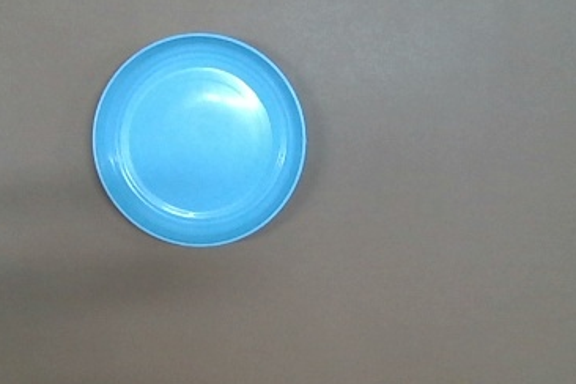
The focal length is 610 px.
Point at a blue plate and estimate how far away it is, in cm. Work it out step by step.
Location: (199, 129)
Endpoints: (199, 33), (199, 246)
Size in pixels = 246 - 33 = 213 px
Actual size ~ 19.8 cm
Distance from the camera = focal length * actual size / size in pixels = 610 * 19.8 / 213 = 56.7 cm
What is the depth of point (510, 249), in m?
0.60
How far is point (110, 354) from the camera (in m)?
0.61
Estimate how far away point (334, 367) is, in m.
0.61
